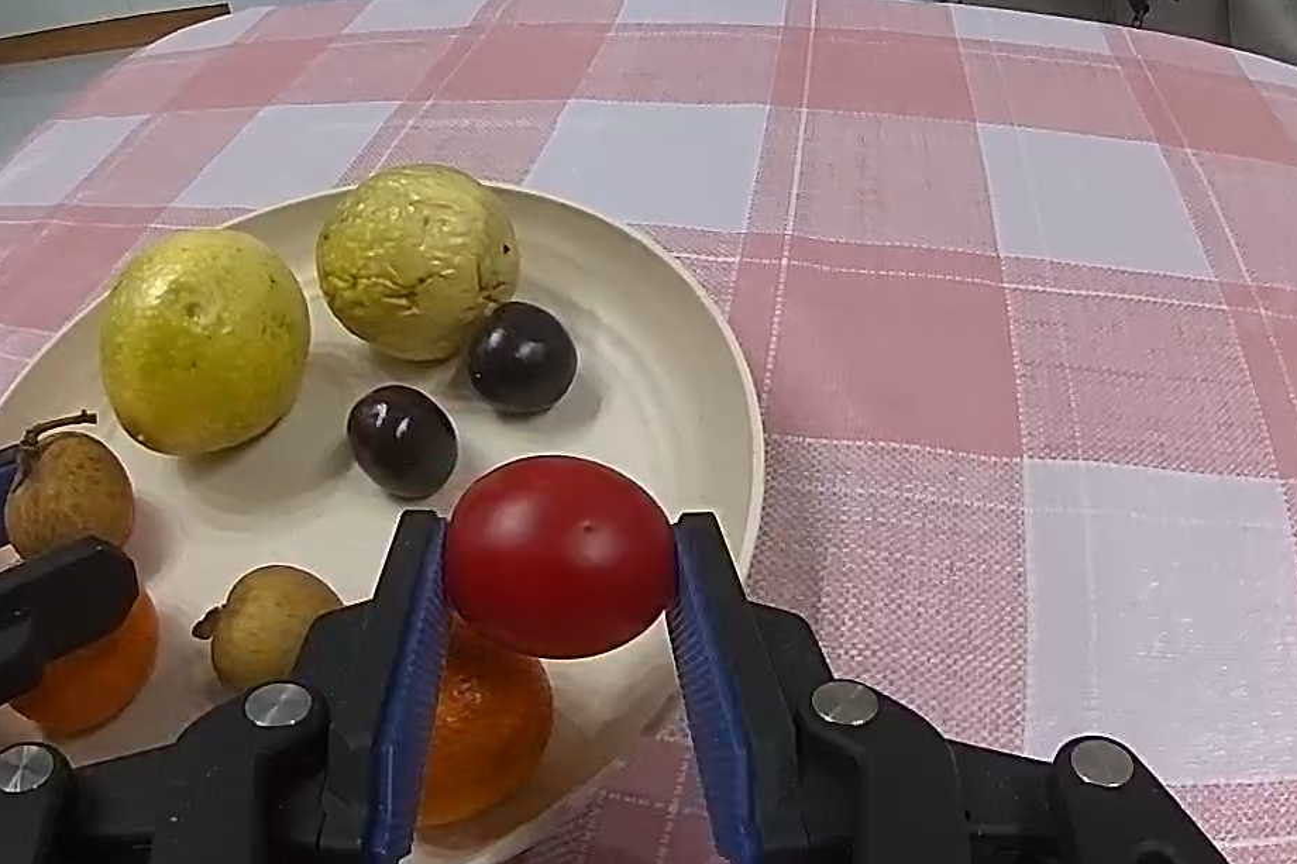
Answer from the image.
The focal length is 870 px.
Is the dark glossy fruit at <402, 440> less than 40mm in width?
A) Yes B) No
A)
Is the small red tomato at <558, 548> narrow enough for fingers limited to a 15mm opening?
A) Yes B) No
B)
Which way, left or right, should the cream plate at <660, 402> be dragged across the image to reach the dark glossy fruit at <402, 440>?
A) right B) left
B)
